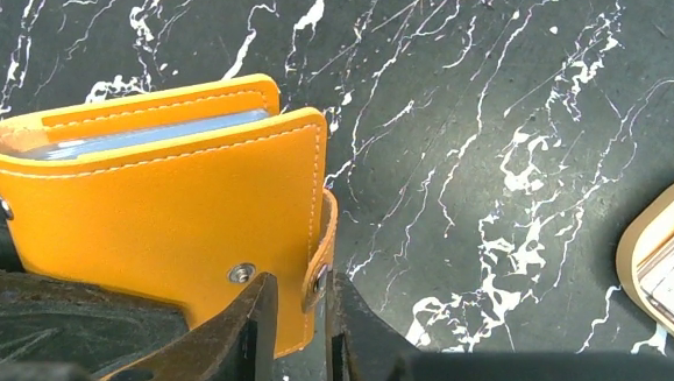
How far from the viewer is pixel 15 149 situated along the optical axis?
0.11m

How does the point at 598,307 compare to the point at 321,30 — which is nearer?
the point at 598,307

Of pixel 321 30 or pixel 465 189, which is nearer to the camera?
pixel 465 189

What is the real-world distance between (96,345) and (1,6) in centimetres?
44.1

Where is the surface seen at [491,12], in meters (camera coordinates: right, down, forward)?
(0.106, -0.122, 0.356)

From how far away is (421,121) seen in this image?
365 millimetres

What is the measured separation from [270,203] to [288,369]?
28.8cm

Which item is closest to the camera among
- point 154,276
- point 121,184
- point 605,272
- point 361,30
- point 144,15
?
point 121,184

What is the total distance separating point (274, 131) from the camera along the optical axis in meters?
0.12

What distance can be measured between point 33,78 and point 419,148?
0.34 metres

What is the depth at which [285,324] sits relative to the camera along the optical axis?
166mm

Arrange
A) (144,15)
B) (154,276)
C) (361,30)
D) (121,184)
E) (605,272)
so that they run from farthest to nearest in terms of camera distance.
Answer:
(144,15) → (361,30) → (605,272) → (154,276) → (121,184)

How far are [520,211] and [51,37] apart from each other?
1.342 ft

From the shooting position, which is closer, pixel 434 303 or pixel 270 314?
pixel 270 314

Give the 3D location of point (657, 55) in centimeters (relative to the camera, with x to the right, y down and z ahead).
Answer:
(20.6, -8.6, 33.3)

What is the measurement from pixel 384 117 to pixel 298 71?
0.07 metres

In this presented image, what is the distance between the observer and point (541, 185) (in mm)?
347

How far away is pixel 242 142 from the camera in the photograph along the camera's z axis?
0.12 metres

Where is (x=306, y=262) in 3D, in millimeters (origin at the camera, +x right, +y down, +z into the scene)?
(-9, 22, 152)

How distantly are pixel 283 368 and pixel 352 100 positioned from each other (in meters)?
0.21

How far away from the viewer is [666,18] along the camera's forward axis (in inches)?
13.09

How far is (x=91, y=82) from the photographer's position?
0.43m

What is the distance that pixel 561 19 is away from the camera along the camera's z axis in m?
0.35
